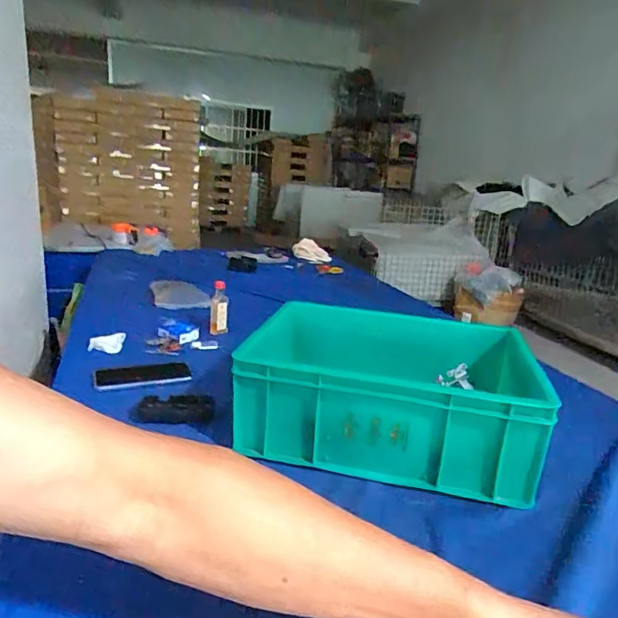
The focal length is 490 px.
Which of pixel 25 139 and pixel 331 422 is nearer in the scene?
pixel 331 422

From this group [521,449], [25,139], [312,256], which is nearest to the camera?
[521,449]

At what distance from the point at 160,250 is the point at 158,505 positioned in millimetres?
1626

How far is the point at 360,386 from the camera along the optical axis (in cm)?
59.3

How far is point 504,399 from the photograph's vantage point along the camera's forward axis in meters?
0.566

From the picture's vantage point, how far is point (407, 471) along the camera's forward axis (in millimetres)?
620

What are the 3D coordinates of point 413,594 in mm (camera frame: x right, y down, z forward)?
(67, 181, 311)

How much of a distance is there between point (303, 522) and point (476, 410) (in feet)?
1.063

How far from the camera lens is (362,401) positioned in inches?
23.72

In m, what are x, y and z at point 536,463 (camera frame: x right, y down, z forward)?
(0.270, 0.182, 0.579)

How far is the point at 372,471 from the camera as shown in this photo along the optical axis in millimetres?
631

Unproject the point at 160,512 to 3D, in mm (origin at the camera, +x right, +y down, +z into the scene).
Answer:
(-91, 124, 299)

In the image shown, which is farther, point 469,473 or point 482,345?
point 482,345

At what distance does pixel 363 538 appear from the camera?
31.9cm

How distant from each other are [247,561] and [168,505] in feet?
0.198

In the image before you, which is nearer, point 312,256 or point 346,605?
point 346,605

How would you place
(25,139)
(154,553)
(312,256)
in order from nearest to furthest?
(154,553) < (25,139) < (312,256)

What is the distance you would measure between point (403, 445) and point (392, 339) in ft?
0.879

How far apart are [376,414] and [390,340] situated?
0.265m

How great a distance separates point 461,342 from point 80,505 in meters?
0.675

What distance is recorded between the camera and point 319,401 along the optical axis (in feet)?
2.008

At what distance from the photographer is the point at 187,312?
1.301 m

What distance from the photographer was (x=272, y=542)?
311 mm
